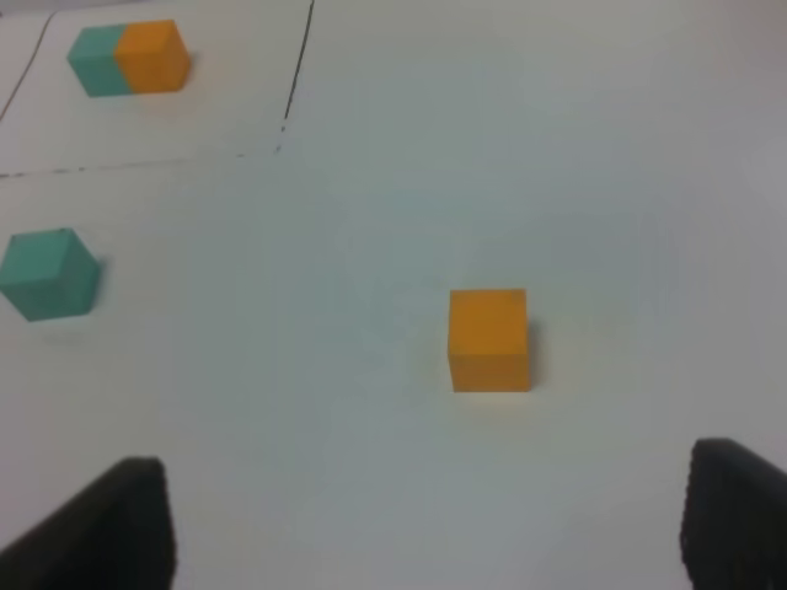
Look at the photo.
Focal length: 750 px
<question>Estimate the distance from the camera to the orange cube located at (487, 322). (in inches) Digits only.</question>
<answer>15.3</answer>
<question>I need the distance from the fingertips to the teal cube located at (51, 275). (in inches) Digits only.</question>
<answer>15.3</answer>
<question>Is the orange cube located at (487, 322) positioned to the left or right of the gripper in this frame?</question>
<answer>right</answer>
